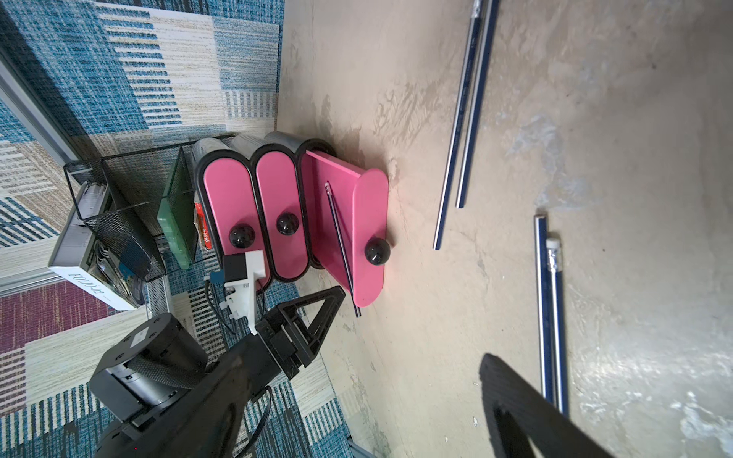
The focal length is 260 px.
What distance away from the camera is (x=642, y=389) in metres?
0.146

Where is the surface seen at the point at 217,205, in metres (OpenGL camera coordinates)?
(-0.179, 0.025, -0.318)

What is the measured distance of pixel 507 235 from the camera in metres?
0.192

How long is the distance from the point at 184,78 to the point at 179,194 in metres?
0.231

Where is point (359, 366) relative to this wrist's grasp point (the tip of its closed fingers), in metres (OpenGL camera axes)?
(-0.006, -0.220, -0.440)

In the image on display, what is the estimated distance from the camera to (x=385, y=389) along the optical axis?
1.477 ft

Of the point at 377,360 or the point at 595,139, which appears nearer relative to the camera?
the point at 595,139

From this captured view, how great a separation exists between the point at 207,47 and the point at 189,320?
70.6 centimetres

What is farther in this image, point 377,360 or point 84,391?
point 84,391

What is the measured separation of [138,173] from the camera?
0.599 m

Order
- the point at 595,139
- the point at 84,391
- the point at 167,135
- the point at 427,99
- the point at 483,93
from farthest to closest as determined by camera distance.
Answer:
the point at 84,391, the point at 167,135, the point at 427,99, the point at 483,93, the point at 595,139

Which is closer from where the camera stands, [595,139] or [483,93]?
[595,139]

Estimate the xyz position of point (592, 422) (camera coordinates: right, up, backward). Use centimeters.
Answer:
(15.6, -12.3, -17.3)

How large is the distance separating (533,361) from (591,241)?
103mm

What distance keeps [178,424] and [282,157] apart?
1.020 ft

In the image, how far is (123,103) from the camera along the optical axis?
0.476 m

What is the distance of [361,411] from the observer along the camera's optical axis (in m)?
0.598

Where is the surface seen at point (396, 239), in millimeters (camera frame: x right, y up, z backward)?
(42, -14, -311)

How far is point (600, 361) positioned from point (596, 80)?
0.154 metres

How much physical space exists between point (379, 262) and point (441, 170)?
0.126m

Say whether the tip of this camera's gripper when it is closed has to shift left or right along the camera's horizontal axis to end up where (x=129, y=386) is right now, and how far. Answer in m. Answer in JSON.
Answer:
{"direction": "left", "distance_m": 0.206}

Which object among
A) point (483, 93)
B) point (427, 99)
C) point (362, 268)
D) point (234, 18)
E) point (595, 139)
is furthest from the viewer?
point (234, 18)

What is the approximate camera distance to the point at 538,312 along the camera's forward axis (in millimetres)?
183

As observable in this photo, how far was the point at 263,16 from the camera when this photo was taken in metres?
0.460

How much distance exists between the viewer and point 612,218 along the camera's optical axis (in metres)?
0.139

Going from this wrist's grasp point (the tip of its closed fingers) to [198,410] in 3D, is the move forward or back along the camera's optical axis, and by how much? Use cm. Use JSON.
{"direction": "back", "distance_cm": 2.5}

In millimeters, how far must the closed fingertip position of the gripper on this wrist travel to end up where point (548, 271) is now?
146
